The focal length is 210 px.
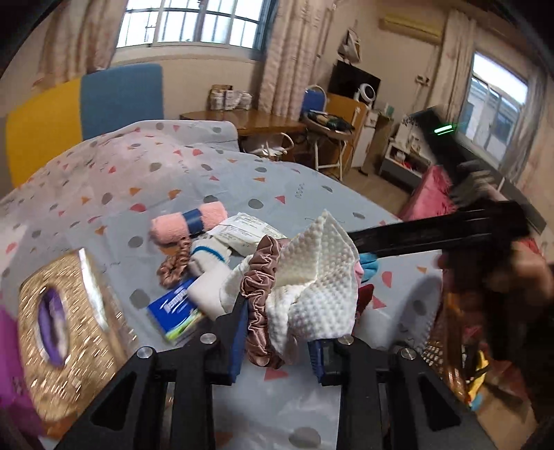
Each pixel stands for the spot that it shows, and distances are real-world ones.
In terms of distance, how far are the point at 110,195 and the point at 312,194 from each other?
0.487 meters

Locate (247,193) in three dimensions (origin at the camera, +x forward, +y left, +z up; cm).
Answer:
(45.5, 6.2, 10.7)

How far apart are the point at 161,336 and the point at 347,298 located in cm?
21.5

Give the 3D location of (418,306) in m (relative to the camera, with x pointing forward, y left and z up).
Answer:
(0.290, -0.244, -0.111)

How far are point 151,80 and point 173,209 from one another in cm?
74.8

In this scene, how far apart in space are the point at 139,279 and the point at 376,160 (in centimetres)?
271.9

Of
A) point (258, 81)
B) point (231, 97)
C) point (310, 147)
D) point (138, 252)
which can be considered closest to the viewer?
point (138, 252)

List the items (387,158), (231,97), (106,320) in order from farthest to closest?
(387,158)
(231,97)
(106,320)

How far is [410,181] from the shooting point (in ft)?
6.549

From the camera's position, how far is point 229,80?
1063 millimetres

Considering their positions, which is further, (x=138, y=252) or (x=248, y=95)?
(x=248, y=95)

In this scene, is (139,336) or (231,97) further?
(231,97)

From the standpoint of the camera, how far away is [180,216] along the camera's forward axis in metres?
0.312

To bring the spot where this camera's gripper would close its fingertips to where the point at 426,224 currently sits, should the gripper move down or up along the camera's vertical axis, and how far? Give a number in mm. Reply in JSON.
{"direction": "up", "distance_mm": 46}

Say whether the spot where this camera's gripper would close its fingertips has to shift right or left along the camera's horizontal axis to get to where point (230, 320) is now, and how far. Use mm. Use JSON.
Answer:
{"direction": "left", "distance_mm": 21}

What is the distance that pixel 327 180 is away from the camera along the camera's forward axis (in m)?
0.583

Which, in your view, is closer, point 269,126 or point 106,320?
point 106,320

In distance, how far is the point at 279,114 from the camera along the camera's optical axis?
1.258 metres

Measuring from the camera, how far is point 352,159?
1.926 meters

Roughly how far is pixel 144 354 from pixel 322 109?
211.3cm

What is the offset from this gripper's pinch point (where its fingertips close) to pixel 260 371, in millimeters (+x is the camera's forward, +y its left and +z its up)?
(69, 16, -106)

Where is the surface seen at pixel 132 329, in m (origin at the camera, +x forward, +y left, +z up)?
(0.197, 0.172, -0.106)

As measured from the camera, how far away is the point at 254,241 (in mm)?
304

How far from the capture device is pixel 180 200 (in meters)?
0.375

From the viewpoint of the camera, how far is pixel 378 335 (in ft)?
0.808

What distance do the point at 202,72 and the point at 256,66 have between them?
0.430 m

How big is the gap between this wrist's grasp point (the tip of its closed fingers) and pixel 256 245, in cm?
17.7
